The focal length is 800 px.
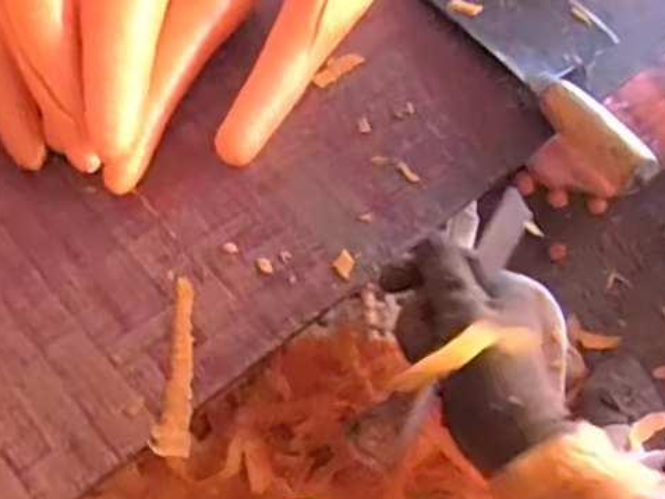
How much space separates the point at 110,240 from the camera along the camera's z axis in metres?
0.497

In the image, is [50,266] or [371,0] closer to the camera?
[50,266]

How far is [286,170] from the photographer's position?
51.7 centimetres

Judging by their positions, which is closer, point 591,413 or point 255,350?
point 255,350

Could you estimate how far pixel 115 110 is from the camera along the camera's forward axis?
46.8 cm

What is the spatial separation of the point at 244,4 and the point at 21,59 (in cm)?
14.8

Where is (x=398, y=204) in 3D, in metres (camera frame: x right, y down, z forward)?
(0.041, -0.029, 0.502)

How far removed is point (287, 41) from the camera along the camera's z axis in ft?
1.727

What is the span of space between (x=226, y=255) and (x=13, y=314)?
12.1 cm

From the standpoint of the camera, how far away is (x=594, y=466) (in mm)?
368

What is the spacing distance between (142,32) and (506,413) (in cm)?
31.5

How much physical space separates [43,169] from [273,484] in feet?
0.933

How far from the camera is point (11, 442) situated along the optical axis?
0.442m

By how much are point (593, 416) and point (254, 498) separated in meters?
0.320

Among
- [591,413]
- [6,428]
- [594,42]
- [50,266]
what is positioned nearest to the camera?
[6,428]

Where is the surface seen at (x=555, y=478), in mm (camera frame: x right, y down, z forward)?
(105, 108, 371)

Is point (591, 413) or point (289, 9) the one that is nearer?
point (289, 9)

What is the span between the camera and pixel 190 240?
49.6 centimetres

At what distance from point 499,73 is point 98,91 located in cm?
26.2

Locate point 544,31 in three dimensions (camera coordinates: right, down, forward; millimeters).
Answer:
(151, -156, 554)

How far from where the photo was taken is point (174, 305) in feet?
1.557

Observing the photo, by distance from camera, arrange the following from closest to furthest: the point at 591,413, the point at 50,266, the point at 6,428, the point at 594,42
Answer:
the point at 6,428, the point at 50,266, the point at 594,42, the point at 591,413

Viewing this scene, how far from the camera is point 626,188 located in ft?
1.573
